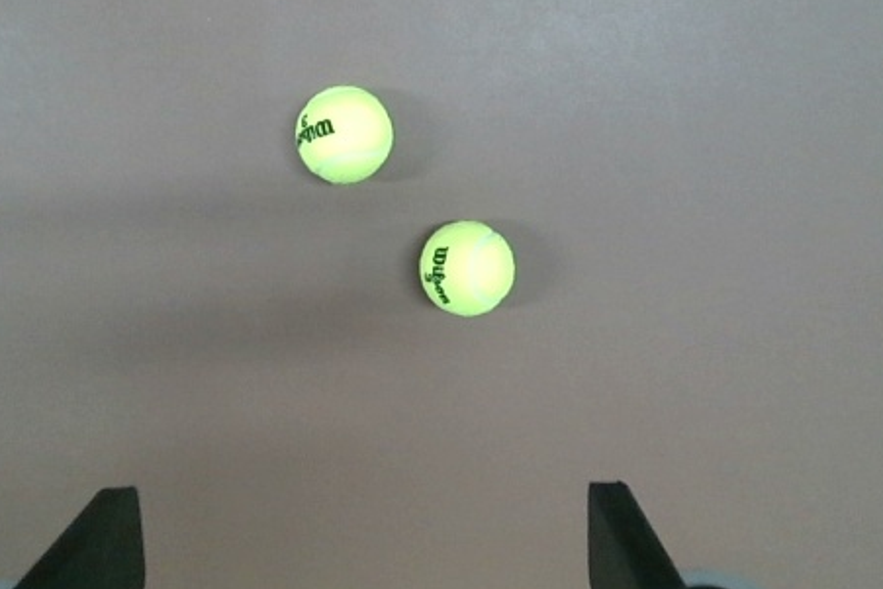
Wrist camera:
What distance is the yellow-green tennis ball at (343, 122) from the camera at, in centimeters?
The camera is 50.6 cm from the yellow-green tennis ball at (343, 122).
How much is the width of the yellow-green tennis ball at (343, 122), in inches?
Maybe 2.5 in.
